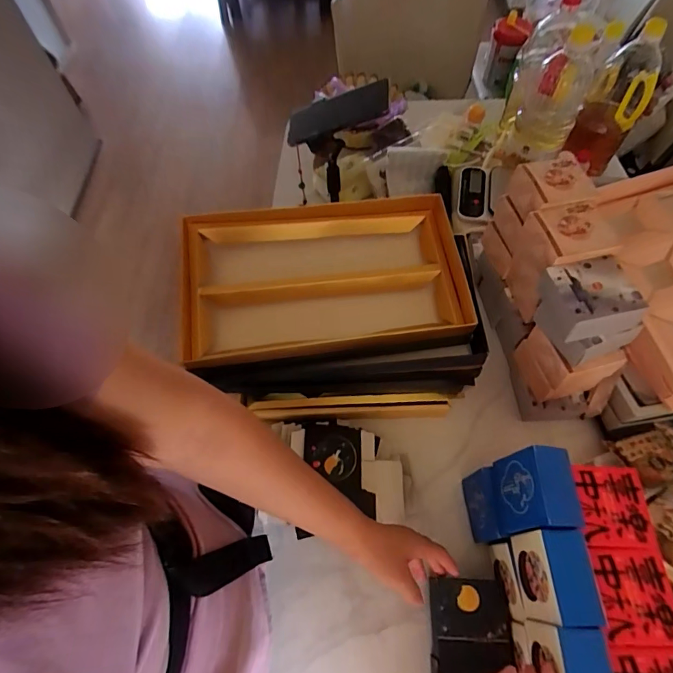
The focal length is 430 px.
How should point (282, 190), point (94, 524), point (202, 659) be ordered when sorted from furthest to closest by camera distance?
point (282, 190) → point (202, 659) → point (94, 524)

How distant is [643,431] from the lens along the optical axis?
63.0cm

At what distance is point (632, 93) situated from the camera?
0.733 meters

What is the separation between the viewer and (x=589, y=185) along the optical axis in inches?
22.25

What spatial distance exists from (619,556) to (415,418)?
12.34 inches

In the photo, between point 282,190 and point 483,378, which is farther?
point 282,190

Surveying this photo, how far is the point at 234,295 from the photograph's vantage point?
0.606m

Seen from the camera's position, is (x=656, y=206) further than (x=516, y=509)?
Yes

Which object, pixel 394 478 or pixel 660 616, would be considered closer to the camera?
pixel 660 616

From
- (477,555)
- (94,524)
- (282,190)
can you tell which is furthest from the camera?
(282,190)

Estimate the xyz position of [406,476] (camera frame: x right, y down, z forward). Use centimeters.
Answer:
(10.3, 20.6, 63.0)

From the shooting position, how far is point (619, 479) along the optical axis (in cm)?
48.9

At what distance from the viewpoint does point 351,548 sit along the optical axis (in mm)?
459

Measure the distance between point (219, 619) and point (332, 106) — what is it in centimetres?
65.3

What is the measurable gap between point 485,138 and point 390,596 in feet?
2.789

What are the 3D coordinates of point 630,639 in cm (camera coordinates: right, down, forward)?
(28.8, 29.6, 41.9)

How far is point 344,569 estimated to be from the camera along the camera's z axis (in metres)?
0.591

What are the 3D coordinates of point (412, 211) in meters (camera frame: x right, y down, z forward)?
(0.115, -0.188, 0.644)

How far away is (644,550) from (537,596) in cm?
12.4

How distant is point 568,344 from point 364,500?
0.338 metres

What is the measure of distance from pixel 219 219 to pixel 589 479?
23.08 inches

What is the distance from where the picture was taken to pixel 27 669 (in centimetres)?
20.5

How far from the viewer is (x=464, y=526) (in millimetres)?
614
